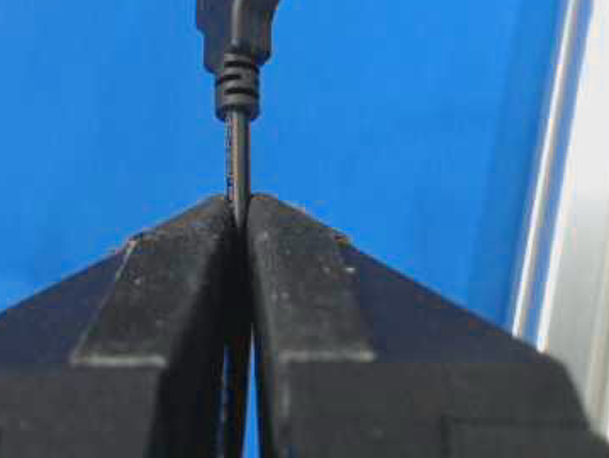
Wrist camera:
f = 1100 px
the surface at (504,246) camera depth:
25.2 cm
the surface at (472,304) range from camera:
24.7 cm
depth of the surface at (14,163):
24.5 cm
